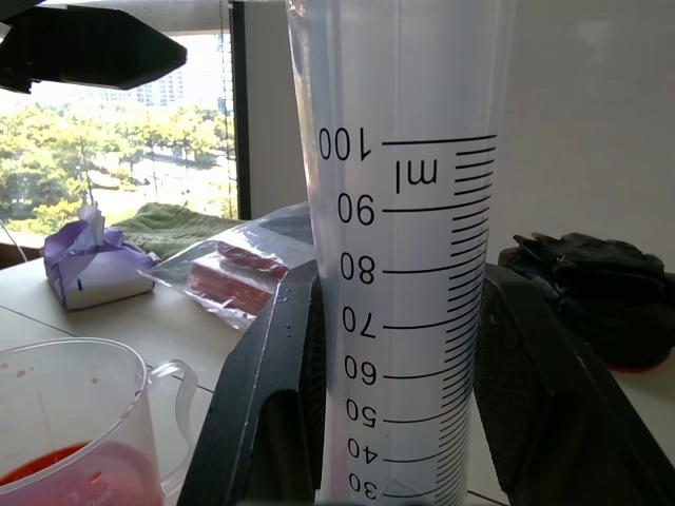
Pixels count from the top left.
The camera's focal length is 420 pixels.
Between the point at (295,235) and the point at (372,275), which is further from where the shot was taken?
The point at (295,235)
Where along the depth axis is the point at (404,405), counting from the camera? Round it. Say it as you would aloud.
Eight centimetres
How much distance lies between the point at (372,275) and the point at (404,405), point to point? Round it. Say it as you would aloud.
Three centimetres
